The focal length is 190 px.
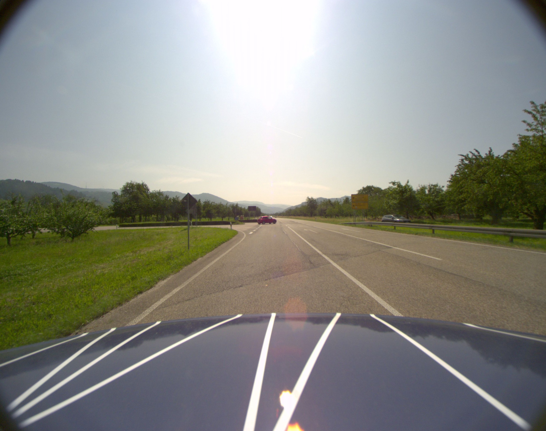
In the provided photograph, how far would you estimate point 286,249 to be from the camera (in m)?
9.63

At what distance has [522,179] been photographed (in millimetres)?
11434

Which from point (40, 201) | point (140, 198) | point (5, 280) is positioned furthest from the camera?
point (140, 198)

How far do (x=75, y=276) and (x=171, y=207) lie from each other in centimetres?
5921

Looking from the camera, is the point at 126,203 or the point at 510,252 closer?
the point at 510,252

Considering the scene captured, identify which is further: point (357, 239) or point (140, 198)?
point (140, 198)

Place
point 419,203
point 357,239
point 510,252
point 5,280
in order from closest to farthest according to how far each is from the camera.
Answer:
point 5,280, point 510,252, point 357,239, point 419,203

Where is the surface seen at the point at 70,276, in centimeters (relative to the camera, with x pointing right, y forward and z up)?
(-702, 661, -204)

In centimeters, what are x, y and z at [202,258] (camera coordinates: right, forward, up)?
(-292, 787, -169)

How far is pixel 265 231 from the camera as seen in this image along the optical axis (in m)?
20.4

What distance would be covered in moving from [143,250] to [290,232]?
1214 cm

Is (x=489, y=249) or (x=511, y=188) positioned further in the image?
(x=511, y=188)

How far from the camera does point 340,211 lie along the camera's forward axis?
59.9 metres

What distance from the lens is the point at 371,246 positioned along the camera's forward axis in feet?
32.0

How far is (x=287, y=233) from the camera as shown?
17829 millimetres

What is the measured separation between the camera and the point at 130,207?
57.8 m

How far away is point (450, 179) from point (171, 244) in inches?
1336

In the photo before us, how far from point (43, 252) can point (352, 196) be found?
29.2 m

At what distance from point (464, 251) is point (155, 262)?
12.6m

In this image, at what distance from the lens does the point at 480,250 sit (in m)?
8.02

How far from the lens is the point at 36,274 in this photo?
686 cm

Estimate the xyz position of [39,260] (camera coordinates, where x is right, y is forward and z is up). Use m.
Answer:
(-11.02, 9.02, -2.02)

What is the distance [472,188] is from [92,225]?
3052cm
